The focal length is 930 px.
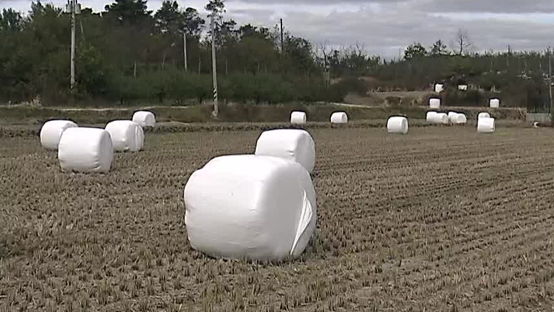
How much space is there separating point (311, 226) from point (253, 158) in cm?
95

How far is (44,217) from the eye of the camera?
1203 centimetres

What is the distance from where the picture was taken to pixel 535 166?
72.2 ft

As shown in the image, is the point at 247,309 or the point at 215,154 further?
the point at 215,154

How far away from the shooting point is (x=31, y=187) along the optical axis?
1554 centimetres

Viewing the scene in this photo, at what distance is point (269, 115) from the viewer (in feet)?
164

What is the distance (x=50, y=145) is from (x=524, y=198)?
13.1 metres

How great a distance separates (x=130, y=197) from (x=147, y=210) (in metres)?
1.72

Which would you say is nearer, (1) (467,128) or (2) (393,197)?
(2) (393,197)

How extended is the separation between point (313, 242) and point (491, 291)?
8.86ft

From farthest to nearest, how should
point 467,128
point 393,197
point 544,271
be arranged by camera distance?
point 467,128
point 393,197
point 544,271

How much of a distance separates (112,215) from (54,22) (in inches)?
2171

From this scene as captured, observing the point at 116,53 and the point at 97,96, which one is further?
the point at 116,53

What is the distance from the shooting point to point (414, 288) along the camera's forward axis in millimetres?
8198

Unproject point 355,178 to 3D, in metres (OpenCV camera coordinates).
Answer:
(1.55, 0.44, 18.23)

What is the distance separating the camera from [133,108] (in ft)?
159

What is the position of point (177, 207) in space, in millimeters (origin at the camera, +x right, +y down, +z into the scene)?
(-1383, 719, 13147)

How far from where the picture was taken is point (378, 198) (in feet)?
49.0

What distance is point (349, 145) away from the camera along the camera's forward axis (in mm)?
29637

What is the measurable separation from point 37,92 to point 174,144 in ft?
94.4

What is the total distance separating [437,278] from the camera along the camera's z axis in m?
8.62

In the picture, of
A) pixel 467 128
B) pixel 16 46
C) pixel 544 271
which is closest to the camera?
pixel 544 271

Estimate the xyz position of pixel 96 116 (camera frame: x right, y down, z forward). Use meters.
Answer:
(-7.96, -1.74, 41.73)
